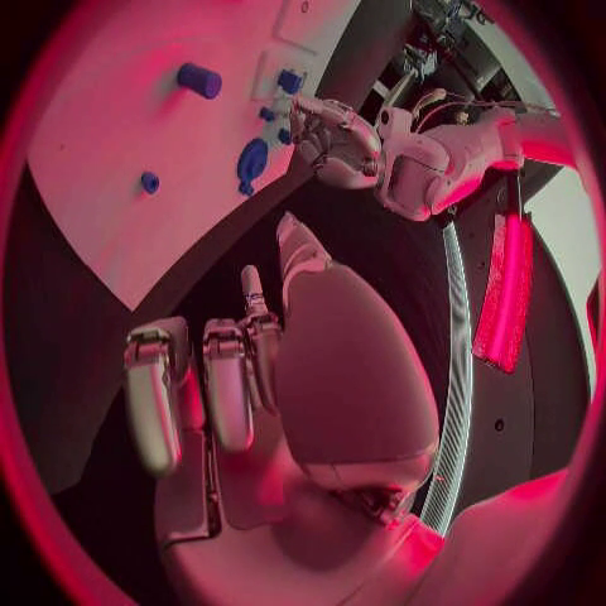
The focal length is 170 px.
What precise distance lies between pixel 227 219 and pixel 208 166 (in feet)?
0.44

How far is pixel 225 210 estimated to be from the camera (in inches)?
10.34

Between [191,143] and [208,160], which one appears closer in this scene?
[191,143]

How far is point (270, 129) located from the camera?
21.7 centimetres

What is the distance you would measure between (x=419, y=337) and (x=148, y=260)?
1.38m

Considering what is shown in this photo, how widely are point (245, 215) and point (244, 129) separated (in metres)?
0.19

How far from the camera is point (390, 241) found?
121.0cm

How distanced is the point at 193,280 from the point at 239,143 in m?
0.23

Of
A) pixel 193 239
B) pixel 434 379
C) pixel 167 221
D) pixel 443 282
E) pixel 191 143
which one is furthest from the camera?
pixel 443 282

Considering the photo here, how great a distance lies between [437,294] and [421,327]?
48.4cm

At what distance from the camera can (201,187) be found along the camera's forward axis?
7.05 inches

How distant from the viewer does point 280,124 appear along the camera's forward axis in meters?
0.23

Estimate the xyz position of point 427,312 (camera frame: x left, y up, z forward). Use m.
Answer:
(-1.026, -0.066, 1.123)

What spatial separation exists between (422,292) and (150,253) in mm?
1559

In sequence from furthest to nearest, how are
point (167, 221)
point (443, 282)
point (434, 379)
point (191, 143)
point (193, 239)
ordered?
point (443, 282) → point (434, 379) → point (193, 239) → point (167, 221) → point (191, 143)

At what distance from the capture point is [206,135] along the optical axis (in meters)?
0.13

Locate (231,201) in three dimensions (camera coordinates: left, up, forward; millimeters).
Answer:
(116, 140, 262)

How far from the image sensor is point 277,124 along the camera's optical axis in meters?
0.22

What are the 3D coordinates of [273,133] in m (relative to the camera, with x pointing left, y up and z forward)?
(0.042, 0.226, 0.229)

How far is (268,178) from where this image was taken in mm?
323

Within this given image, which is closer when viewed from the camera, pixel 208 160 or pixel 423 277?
pixel 208 160

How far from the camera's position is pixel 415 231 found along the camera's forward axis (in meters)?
1.44

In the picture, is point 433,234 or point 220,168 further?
point 433,234
